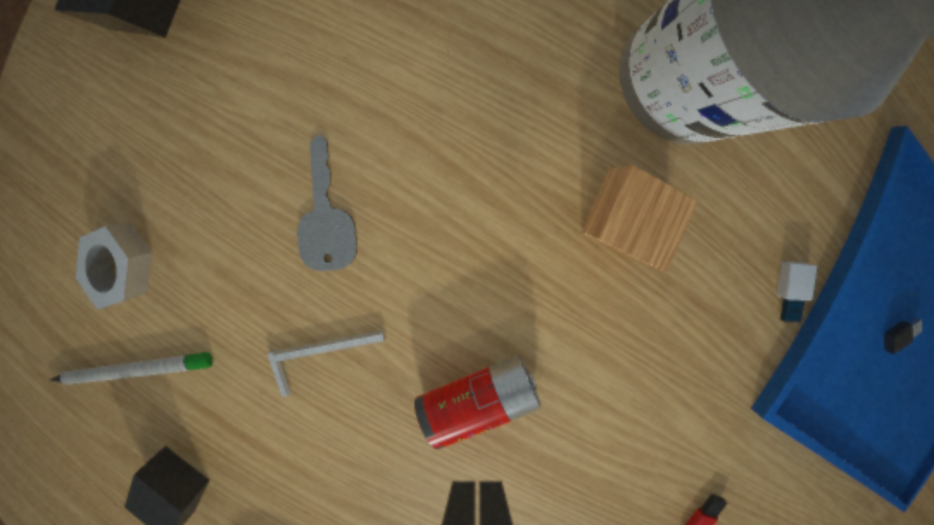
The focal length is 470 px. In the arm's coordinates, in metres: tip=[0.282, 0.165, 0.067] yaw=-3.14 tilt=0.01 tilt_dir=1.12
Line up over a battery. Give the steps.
Battery: pixel (477, 403)
Where the gripper would land: (477, 386)
Offset right in the picture ≈ 0.000 m
Offset up in the picture ≈ -0.006 m
Picture right, in the arm's axes = (cos(yaw), sin(yaw)) = (cos(-3.14), sin(-3.14)) = (-1.000, -0.002)
Picture up, in the arm's axes = (-sin(yaw), cos(yaw)) = (0.002, -1.000)
Move = offset right * picture right + offset up * picture up = 0.000 * (-1.000, -0.002) + (-0.006) * (0.002, -1.000) = (0.000, 0.006) m
New position = tip + move = (0.282, 0.165) + (0.000, 0.006) = (0.282, 0.171) m
Distance to move = sqrt(0.000^2 + 0.006^2) = 0.006 m
Lined up to begin with (within 0.02 m)? 0.006 < 0.02, so yes
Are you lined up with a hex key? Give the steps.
Hex key: pixel (318, 349)
Where the gripper would land: (477, 386)
Offset right in the picture ≈ -0.073 m
Offset up in the picture ≈ 0.010 m
Picture right, in the arm's axes = (cos(yaw), sin(yaw)) = (cos(-3.14), sin(-3.14)) = (-1.000, -0.002)
Picture up, in the arm's axes = (-sin(yaw), cos(yaw)) = (0.002, -1.000)
Move = offset right * picture right + offset up * picture up = -0.073 * (-1.000, -0.002) + 0.010 * (0.002, -1.000) = (0.073, -0.010) m
New position = tip + move = (0.282, 0.165) + (0.073, -0.010) = (0.355, 0.155) m
Distance to move = sqrt(0.073^2 + (-0.010)^2) = 0.074 m
Lined up (within 0.02 m)? 0.074 >= 0.02, so no
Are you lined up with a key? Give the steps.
Key: pixel (325, 220)
Where the gripper would land: (477, 386)
Offset right in the picture ≈ -0.066 m
Offset up in the picture ≈ 0.068 m
Picture right, in the arm's axes = (cos(yaw), sin(yaw)) = (cos(-3.14), sin(-3.14)) = (-1.000, -0.002)
Picture up, in the arm's axes = (-sin(yaw), cos(yaw)) = (0.002, -1.000)
Move = offset right * picture right + offset up * picture up = -0.066 * (-1.000, -0.002) + 0.068 * (0.002, -1.000) = (0.066, -0.068) m
New position = tip + move = (0.282, 0.165) + (0.066, -0.068) = (0.348, 0.097) m
Distance to move = sqrt(0.066^2 + (-0.068)^2) = 0.095 m
Lined up (within 0.02 m)? 0.095 >= 0.02, so no
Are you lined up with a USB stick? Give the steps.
USB stick: pixel (795, 289)
Where the gripper would land: (477, 386)
Offset right in the picture ≈ 0.156 m
Offset up in the picture ≈ 0.039 m
Picture right, in the arm's axes = (cos(yaw), sin(yaw)) = (cos(-3.14), sin(-3.14)) = (-1.000, -0.002)
Picture up, in the arm's axes = (-sin(yaw), cos(yaw)) = (0.002, -1.000)
Move = offset right * picture right + offset up * picture up = 0.156 * (-1.000, -0.002) + 0.039 * (0.002, -1.000) = (-0.156, -0.039) m
New position = tip + move = (0.282, 0.165) + (-0.156, -0.039) = (0.126, 0.126) m
Distance to move = sqrt((-0.156)^2 + (-0.039)^2) = 0.161 m
Lined up (within 0.02 m)? 0.161 >= 0.02, so no
